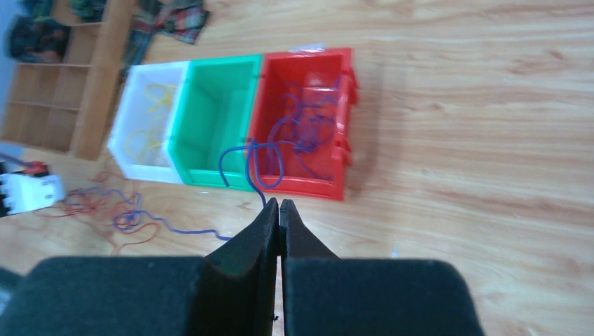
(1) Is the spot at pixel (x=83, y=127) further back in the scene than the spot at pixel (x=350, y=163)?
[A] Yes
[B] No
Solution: [A] Yes
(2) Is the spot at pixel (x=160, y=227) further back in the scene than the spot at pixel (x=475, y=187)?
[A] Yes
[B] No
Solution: [A] Yes
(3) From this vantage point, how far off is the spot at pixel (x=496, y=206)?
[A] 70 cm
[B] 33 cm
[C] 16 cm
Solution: [B] 33 cm
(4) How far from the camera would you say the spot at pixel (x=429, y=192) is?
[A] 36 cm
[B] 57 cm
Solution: [A] 36 cm
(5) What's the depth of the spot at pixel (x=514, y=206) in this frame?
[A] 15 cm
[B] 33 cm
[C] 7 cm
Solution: [B] 33 cm
